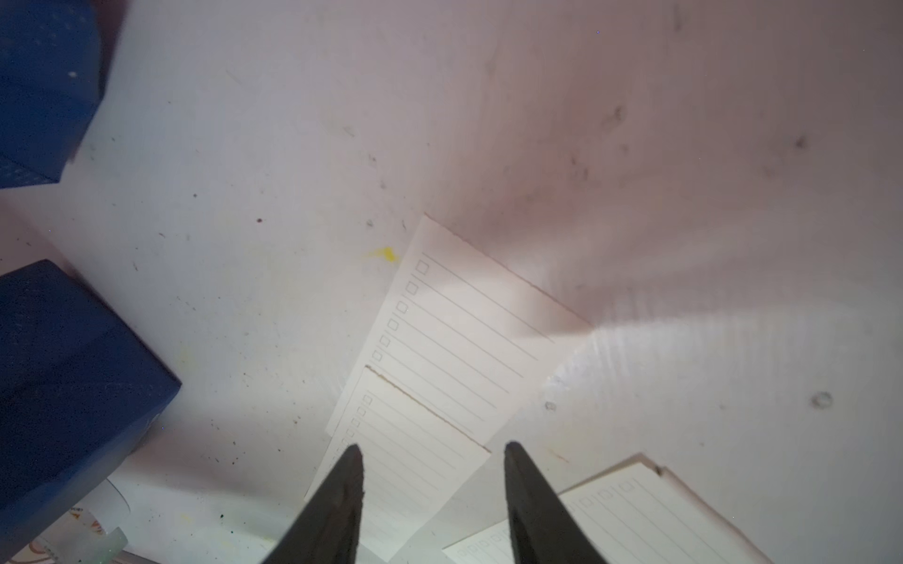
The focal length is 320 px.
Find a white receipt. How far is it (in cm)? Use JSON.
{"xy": [468, 339], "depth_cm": 13.0}
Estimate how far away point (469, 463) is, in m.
0.158
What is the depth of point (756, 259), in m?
0.088
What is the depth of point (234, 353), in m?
0.187
